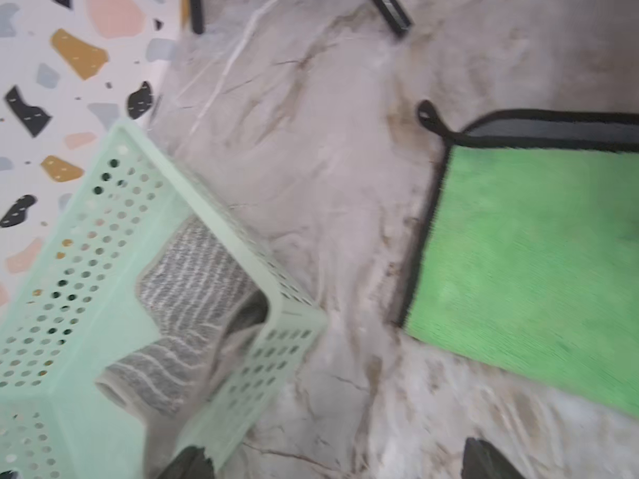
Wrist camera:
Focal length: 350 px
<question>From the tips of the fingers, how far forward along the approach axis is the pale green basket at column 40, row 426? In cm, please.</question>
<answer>20.0 centimetres ahead.</answer>
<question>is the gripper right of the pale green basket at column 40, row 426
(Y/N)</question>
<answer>Y.</answer>
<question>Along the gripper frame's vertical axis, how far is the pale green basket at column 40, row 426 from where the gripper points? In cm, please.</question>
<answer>Go 23.2 centimetres down.</answer>
